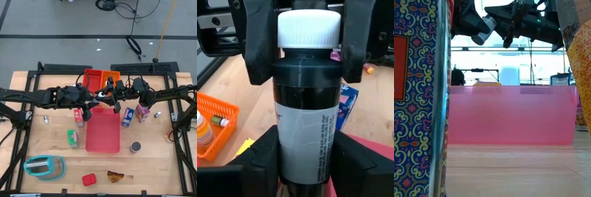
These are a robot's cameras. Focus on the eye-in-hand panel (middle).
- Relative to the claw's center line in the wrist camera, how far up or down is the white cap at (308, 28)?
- Up by 5.8 cm.
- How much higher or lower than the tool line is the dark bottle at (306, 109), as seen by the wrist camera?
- Up by 2.7 cm.
